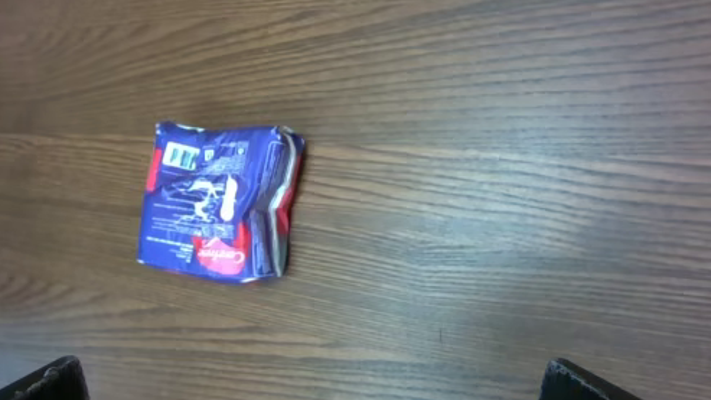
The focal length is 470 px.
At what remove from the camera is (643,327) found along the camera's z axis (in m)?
0.326

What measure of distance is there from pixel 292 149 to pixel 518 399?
25.2 cm

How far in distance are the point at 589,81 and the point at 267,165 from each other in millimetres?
241

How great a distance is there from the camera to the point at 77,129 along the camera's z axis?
487mm

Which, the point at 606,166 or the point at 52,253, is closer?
the point at 606,166

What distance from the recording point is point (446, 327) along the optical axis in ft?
1.181

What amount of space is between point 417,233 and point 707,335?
0.194 meters

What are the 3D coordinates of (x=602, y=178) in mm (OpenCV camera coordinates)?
(170, -15, 342)

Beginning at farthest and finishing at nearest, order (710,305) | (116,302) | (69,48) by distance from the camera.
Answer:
(69,48) > (116,302) > (710,305)

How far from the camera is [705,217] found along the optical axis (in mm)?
323

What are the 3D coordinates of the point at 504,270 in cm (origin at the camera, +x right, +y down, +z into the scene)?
(10.8, 5.2, 35.3)

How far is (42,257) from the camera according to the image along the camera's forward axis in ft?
1.589

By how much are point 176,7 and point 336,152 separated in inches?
9.31

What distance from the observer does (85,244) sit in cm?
46.8

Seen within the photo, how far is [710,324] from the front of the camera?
31.6 centimetres

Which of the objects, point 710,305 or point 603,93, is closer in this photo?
point 710,305

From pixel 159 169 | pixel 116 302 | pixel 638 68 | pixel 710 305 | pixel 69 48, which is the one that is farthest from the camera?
pixel 69 48

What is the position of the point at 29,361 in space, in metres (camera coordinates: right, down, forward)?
(-0.360, 0.179, 0.477)

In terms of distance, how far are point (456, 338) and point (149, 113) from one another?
0.360 metres

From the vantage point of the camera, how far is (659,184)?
13.08 inches

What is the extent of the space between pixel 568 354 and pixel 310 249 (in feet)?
0.677

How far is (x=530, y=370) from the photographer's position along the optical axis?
1.119ft

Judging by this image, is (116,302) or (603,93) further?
(116,302)
